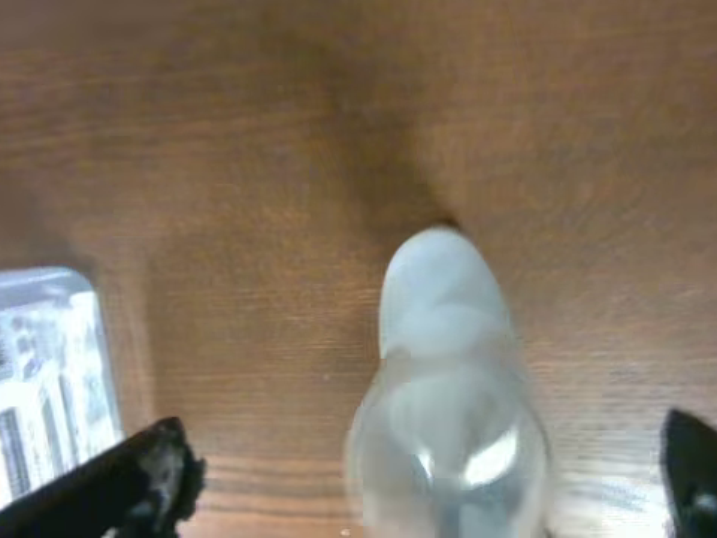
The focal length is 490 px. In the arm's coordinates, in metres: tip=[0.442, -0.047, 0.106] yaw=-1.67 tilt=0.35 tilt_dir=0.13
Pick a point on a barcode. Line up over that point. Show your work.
Barcode: at (23, 389)
Going straight down, the gripper lands at: (429, 325)
Gap right in the picture: about -0.137 m
Gap up in the picture: about -0.015 m
Picture right, in the arm's axes = (cos(yaw), sin(yaw)) = (cos(-1.67), sin(-1.67)) = (-0.099, -0.995)
Picture up, in the arm's axes = (-sin(yaw), cos(yaw)) = (0.995, -0.099)
Move = gap right * picture right + gap up * picture up = -0.137 * (-0.099, -0.995) + (-0.015) * (0.995, -0.099) = (-0.001, 0.138) m
Target = tip + move = (0.442, -0.047) + (-0.001, 0.138) = (0.441, 0.091) m
Distance to move = sqrt((-0.001)^2 + 0.138^2) = 0.138 m
Lined up before the move (within 0.02 m)? 0.138 >= 0.02, so no
